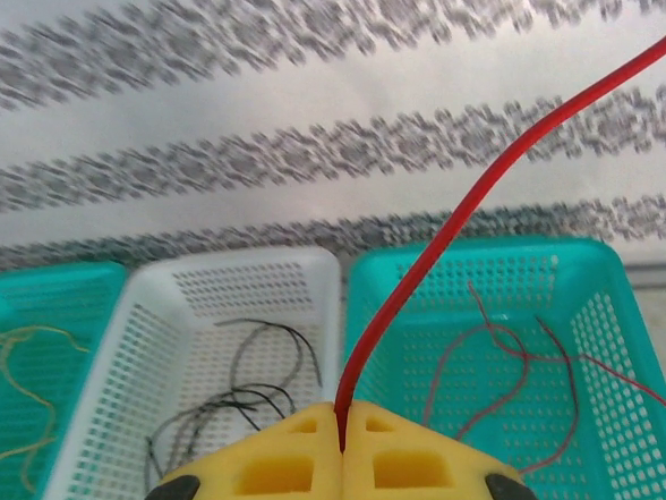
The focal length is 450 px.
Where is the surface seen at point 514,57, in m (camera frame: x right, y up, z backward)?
(0.145, 0.154, -0.355)

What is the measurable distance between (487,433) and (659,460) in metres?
0.148

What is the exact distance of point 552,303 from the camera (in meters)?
0.493

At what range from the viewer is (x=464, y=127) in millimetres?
413

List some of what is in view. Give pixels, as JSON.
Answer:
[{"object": "red cable", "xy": [416, 273]}]

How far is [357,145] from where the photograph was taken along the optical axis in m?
0.442

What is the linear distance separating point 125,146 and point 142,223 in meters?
0.130

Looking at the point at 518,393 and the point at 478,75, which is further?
the point at 518,393

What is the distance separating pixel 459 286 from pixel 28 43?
1.551ft

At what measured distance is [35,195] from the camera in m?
0.547

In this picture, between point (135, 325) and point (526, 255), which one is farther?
point (135, 325)

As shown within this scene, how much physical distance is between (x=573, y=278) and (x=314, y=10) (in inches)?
14.13

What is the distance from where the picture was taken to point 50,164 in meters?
0.502

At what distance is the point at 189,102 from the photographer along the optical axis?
0.421m

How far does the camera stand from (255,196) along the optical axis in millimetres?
513

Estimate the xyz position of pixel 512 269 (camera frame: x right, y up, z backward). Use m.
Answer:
(0.192, -0.021, -0.475)

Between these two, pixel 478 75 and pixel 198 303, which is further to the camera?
pixel 198 303

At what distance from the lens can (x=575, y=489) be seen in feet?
1.310
